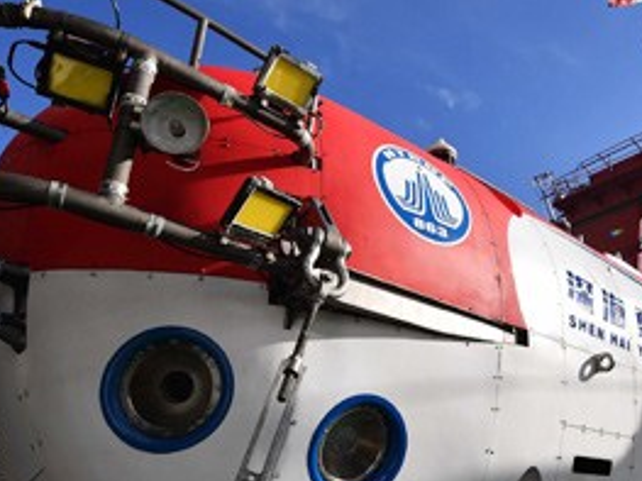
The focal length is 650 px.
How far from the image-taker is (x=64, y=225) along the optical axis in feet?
11.7

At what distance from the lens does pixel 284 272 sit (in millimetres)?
3040

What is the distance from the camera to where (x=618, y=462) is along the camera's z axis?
447 centimetres

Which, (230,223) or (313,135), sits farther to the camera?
(313,135)

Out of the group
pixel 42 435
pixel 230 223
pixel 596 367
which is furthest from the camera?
pixel 596 367

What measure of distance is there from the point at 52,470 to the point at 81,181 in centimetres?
143

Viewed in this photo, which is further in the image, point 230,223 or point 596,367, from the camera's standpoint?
point 596,367

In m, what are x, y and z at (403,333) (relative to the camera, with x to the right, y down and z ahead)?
(0.47, 0.51, 3.55)

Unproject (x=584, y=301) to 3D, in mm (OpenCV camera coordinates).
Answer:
(1976, 453, 4596)

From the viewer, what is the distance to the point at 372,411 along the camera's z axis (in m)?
3.48

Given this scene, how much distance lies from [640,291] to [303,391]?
146 inches

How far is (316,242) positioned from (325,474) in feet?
4.13

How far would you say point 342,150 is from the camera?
382cm

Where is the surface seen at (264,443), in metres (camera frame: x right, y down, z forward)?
(-0.26, 1.00, 3.26)

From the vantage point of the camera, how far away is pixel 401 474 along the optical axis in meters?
3.43

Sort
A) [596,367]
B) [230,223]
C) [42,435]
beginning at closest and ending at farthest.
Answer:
[230,223], [42,435], [596,367]

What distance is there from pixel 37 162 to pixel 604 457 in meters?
4.03

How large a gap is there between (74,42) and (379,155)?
164 centimetres

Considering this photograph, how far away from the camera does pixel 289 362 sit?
2851mm

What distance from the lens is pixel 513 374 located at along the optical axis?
3838 mm

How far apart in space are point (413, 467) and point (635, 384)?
7.71 ft

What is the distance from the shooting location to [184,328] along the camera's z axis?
331cm
